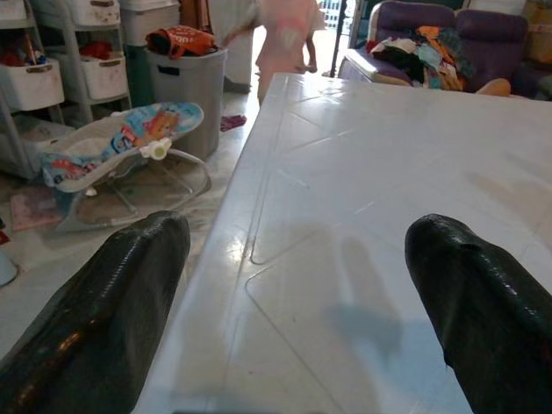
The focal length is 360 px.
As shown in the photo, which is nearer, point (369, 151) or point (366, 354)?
point (366, 354)

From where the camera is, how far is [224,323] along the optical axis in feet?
0.62

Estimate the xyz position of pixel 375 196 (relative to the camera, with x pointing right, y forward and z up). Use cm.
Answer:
(8.9, 31.7, 1.0)

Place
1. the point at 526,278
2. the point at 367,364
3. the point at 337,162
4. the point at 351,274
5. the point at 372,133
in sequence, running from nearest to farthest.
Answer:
the point at 526,278 → the point at 367,364 → the point at 351,274 → the point at 337,162 → the point at 372,133

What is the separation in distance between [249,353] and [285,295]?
0.04m

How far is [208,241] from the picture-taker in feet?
0.79

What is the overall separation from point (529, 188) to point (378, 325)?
0.894 feet

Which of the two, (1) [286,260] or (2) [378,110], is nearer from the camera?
(1) [286,260]

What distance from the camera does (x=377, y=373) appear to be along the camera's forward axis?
0.573 feet

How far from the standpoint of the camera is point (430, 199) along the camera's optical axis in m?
0.32

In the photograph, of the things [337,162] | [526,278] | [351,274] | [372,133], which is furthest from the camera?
[372,133]

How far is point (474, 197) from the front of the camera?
33.1 centimetres

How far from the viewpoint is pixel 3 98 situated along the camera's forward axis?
49.00 inches

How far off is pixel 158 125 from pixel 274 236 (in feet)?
4.31

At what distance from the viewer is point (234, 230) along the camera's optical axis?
0.836ft

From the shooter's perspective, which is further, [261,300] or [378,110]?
[378,110]

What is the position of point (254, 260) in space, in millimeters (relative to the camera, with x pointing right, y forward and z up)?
(-14, 232, -35)

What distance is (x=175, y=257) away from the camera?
95mm

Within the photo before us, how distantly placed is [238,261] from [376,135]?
11.37 inches

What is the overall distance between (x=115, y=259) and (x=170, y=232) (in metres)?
0.02

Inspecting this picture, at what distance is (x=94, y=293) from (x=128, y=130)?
151.5 centimetres

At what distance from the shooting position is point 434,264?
0.281ft

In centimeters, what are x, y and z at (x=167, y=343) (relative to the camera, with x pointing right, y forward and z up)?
(-5.4, 17.6, -6.8)
